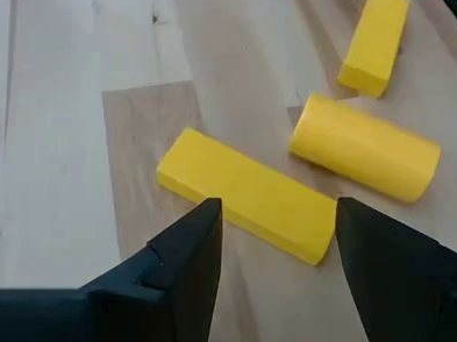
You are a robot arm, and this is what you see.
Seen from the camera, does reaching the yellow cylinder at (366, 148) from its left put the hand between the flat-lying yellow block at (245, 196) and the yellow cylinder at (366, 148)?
Yes.
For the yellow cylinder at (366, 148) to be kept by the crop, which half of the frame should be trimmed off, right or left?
Left.
